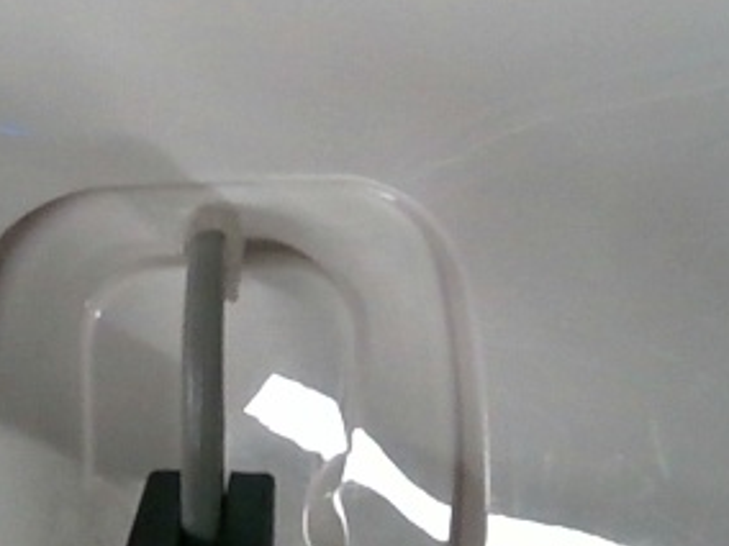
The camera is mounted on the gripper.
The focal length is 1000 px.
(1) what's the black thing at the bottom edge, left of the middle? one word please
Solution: gripper
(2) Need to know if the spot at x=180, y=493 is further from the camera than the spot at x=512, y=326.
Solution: No.
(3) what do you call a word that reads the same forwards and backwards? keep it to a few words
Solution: a palindrome
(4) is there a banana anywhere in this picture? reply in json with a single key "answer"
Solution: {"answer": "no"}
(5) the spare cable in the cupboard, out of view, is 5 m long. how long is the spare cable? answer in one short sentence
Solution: the spare cable is 5 m long.
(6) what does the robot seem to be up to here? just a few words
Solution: reaching for a grey rod
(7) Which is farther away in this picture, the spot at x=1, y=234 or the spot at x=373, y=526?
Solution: The spot at x=373, y=526.
